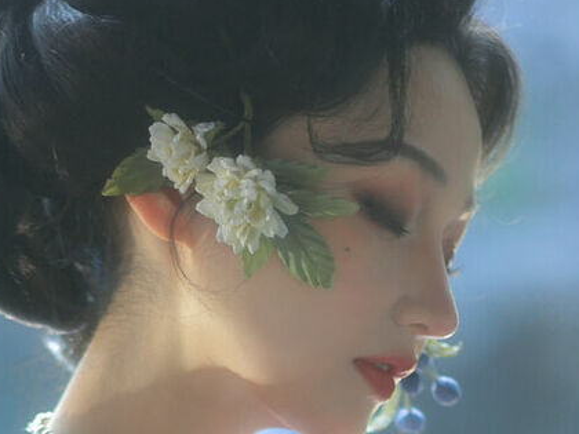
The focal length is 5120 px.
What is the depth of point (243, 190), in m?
2.239
